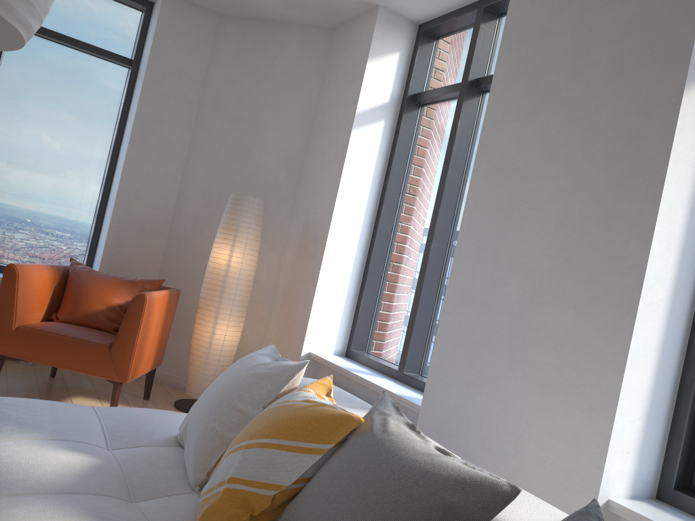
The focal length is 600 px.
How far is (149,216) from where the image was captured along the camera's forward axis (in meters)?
4.76

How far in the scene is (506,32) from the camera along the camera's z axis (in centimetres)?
293

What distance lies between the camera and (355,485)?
52.3 inches

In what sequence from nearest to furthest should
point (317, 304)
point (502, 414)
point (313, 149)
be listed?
point (502, 414)
point (317, 304)
point (313, 149)

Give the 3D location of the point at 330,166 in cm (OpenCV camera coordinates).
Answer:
(-12, -66, 422)

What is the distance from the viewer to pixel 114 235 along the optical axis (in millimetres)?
4640

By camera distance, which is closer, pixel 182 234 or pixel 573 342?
pixel 573 342

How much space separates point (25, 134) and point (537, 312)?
163 inches

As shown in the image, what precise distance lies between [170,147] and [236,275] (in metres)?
1.35

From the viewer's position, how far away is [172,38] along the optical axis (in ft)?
15.5

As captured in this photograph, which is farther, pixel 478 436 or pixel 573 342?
pixel 478 436

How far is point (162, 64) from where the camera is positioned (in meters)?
4.70

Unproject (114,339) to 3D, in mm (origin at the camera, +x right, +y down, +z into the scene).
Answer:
(-1430, 485, 3691)

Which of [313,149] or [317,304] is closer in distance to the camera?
[317,304]

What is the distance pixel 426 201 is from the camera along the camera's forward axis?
3978 millimetres

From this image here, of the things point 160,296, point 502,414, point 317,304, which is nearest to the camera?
point 502,414

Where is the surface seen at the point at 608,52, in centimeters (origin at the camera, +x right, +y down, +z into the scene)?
(104, -83, 239)

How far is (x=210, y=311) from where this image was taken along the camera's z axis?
413cm

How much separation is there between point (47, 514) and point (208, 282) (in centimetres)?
277

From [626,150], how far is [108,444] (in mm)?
2141

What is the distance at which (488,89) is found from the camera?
366cm

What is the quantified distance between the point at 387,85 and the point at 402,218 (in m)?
0.92

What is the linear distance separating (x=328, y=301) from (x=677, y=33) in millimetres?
2583
